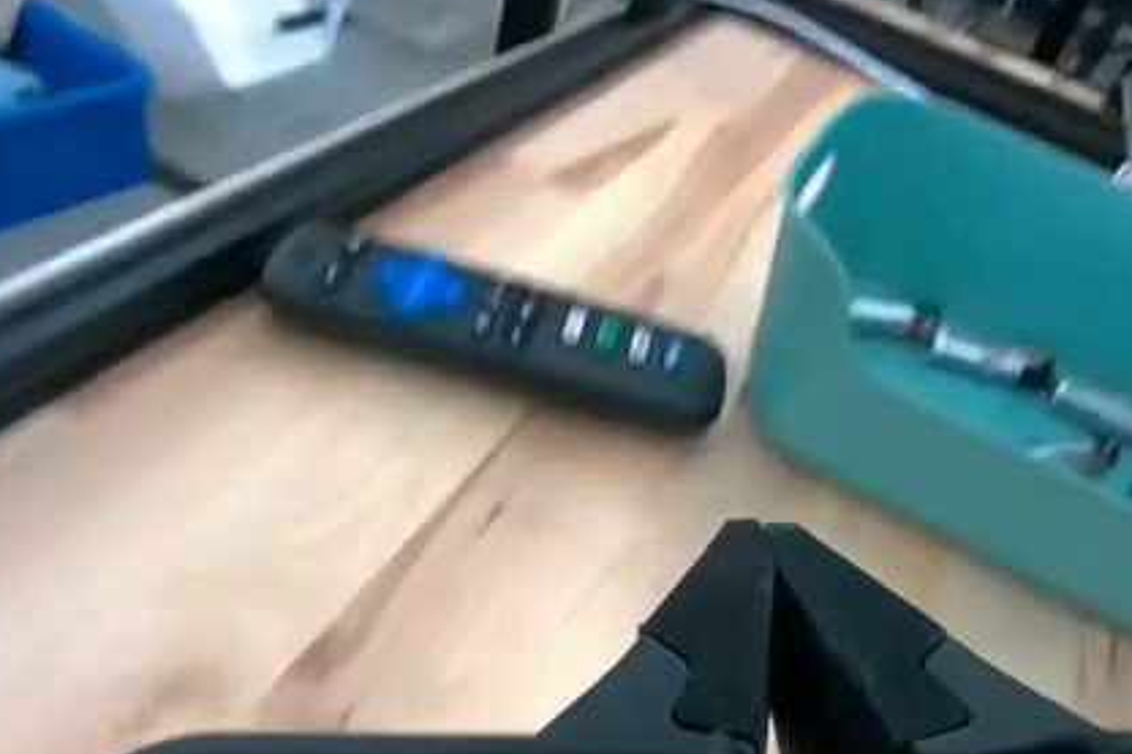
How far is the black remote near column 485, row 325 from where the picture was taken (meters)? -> 0.256 m
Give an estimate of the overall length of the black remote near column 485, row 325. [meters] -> 0.137 m
